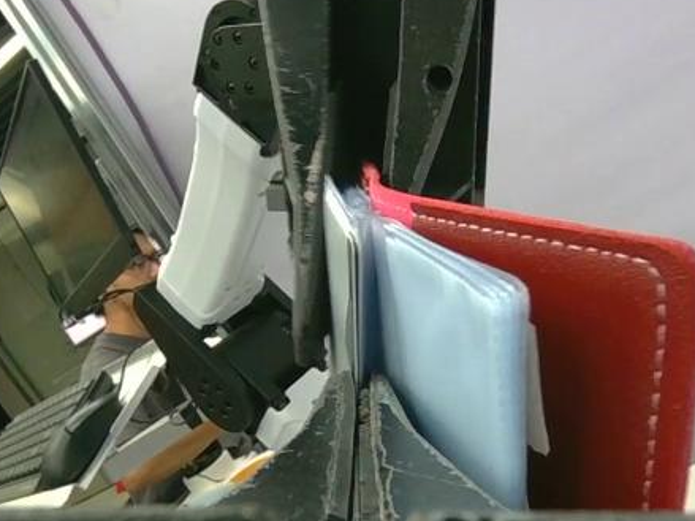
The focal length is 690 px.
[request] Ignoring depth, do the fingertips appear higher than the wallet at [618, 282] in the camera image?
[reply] no
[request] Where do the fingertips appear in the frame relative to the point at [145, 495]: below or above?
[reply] above
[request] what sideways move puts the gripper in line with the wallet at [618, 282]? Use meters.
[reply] 0.042 right
